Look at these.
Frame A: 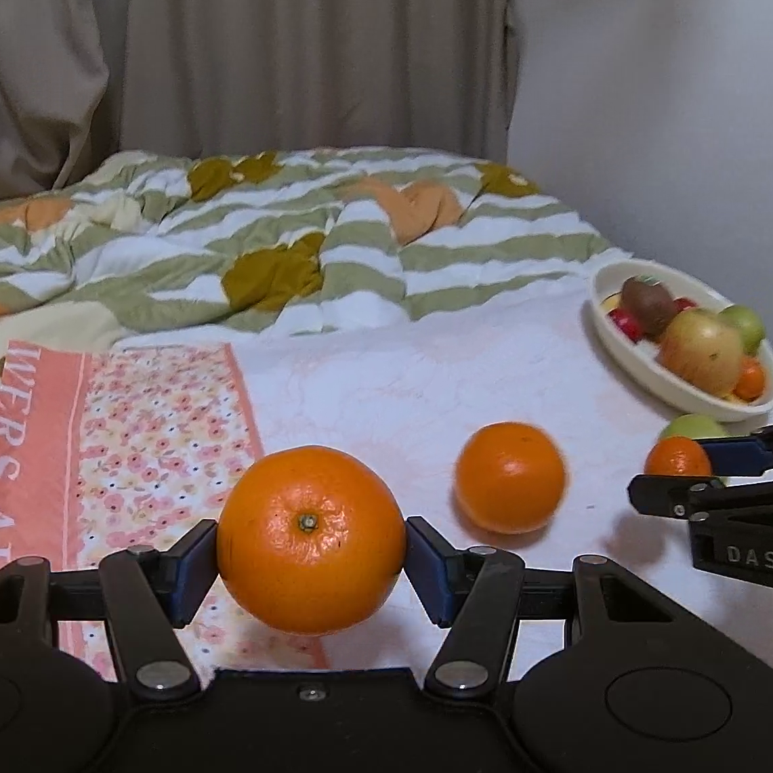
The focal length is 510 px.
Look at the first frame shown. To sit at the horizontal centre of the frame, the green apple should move left.
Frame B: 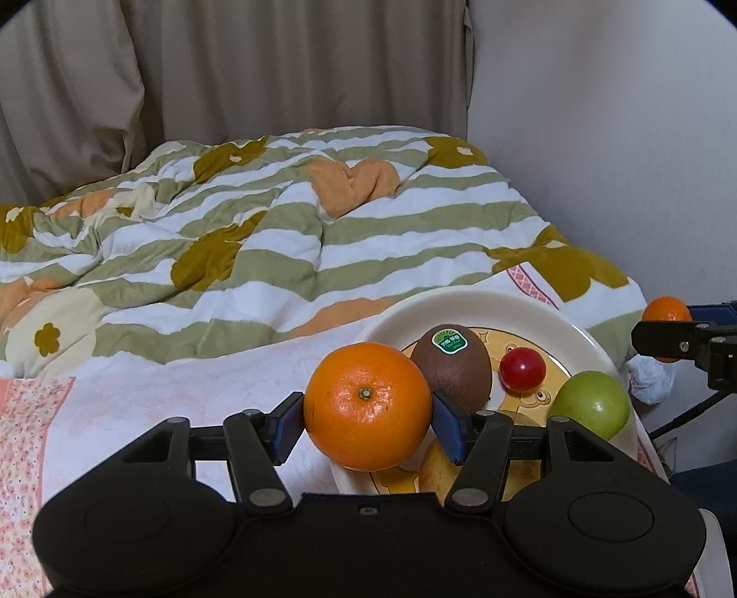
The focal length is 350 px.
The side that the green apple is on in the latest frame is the right.
